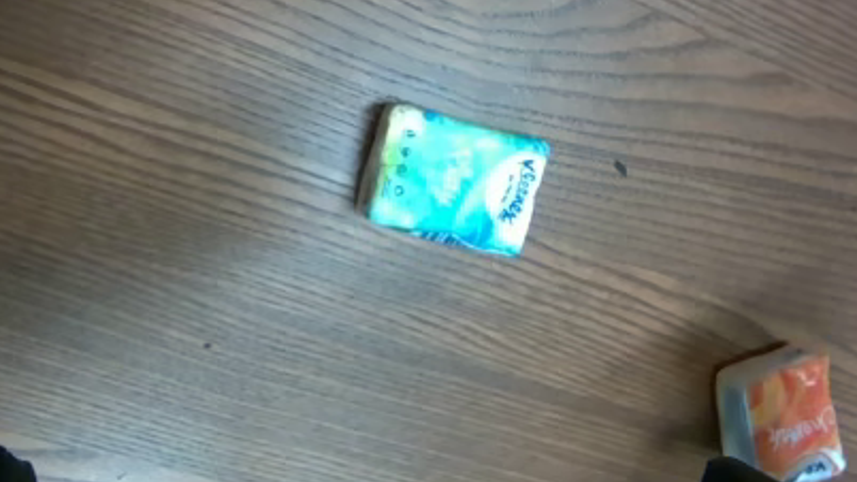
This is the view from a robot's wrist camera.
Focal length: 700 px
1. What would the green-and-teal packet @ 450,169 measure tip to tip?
About 7.6 cm
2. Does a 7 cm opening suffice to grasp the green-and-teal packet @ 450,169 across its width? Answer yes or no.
Yes
